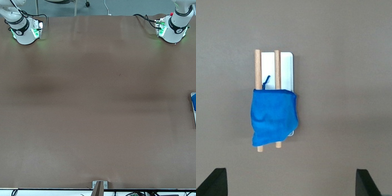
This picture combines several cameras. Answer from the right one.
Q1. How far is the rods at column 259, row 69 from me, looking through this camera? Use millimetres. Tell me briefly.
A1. The camera is 508 millimeters from the rods at column 259, row 69.

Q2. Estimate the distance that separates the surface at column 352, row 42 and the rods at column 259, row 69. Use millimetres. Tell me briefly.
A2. About 281 millimeters, straight-line.

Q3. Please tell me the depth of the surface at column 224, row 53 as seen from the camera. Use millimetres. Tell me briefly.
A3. Close to 639 millimeters.

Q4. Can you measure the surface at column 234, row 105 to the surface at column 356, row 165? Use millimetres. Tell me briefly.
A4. The distance is about 408 millimeters.

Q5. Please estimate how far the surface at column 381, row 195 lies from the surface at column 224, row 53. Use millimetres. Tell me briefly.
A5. It comes to 606 millimeters.

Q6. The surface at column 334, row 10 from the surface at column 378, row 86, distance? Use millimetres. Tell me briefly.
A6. roughly 250 millimeters

